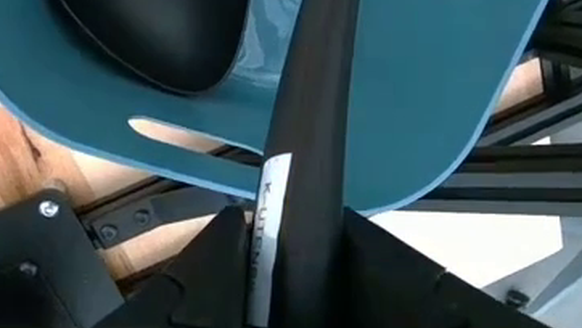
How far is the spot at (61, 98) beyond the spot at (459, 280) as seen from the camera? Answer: Estimated 0.102 m.
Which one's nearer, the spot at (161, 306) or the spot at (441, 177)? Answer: The spot at (161, 306) is nearer.
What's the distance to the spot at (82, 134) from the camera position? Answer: Estimated at 0.170 m.
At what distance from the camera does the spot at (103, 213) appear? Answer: Somewhere near 0.286 m.
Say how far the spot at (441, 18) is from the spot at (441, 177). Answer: 0.079 m
